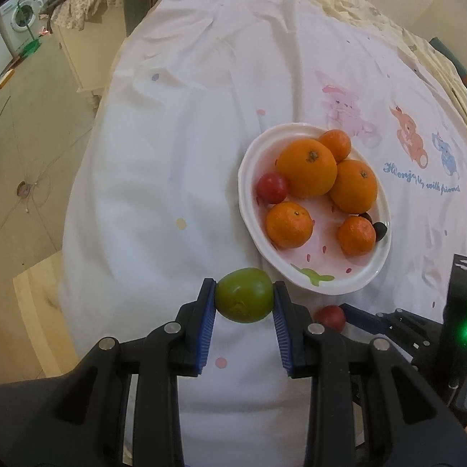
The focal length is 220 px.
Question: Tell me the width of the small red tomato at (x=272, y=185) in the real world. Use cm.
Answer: The width across the small red tomato at (x=272, y=185) works out to 3.0 cm.

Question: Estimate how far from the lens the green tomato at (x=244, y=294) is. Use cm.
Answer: The distance from the camera to the green tomato at (x=244, y=294) comes out to 10.6 cm.

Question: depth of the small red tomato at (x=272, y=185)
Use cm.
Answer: The small red tomato at (x=272, y=185) is at a depth of 20.3 cm.

